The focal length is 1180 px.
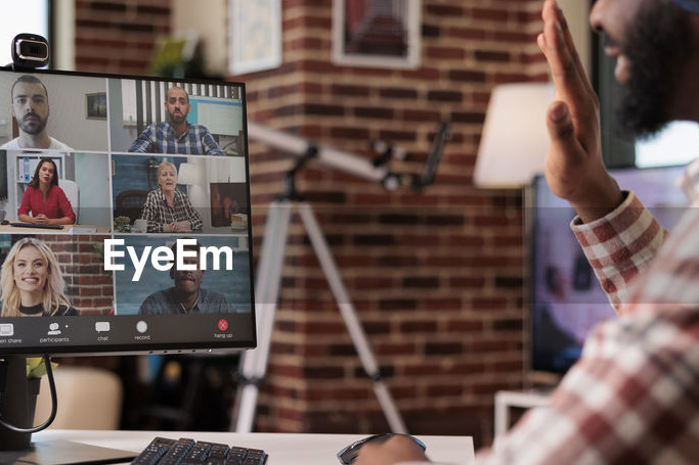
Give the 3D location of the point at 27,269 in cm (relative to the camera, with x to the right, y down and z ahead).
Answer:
(-41, 5, 147)

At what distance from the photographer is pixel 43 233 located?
58.1 inches

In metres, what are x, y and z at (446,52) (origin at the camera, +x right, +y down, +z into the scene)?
(0.36, -0.67, 4.46)

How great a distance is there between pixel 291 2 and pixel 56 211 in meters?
2.86

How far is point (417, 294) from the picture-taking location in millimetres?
4395

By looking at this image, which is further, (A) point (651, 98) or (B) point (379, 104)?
(B) point (379, 104)

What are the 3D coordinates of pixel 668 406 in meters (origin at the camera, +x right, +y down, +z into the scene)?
(0.20, 0.11, 0.77)

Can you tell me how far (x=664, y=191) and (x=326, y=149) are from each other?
1.12 metres

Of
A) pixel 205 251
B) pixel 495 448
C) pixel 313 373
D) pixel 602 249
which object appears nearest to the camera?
pixel 495 448

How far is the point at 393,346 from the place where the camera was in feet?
14.2

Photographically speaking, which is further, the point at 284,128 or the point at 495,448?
the point at 284,128

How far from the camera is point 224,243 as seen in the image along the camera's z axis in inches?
63.4

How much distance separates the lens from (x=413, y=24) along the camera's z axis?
4.35m

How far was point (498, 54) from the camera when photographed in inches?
180

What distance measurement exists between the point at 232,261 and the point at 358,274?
104 inches

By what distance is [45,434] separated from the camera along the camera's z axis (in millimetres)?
1676

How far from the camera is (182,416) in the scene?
4497mm

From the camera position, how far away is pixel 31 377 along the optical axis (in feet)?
5.11

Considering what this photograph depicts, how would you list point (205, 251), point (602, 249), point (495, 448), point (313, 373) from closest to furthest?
1. point (495, 448)
2. point (602, 249)
3. point (205, 251)
4. point (313, 373)

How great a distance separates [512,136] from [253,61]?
1.08 m

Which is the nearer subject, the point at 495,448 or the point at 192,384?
the point at 495,448

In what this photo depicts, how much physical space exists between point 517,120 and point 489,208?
2.32 feet

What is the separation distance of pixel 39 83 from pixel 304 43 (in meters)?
2.72
